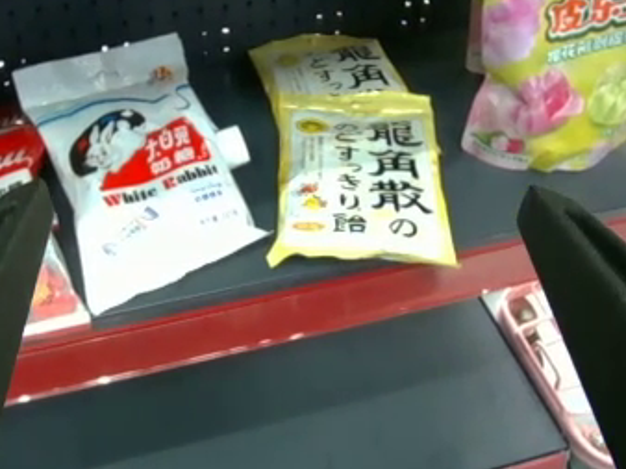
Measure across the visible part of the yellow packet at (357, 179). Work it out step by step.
Physical span: about 12.2 cm
Opposite edges: (279, 180), (439, 178)
Span in pixels = sqrt((439 - 279)^2 + (180 - 178)^2) = 160 px
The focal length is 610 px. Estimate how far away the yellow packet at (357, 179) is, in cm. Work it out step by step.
Distance from the camera = focal length * physical span / span in pixels = 610 * 12.2 / 160 = 46.5 cm
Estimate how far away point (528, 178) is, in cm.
50.3
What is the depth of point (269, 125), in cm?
53.9
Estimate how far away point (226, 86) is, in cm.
58.6
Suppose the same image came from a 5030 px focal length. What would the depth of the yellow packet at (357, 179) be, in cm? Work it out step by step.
Distance from the camera = focal length * physical span / span in pixels = 5030 * 12.2 / 160 = 383.5 cm
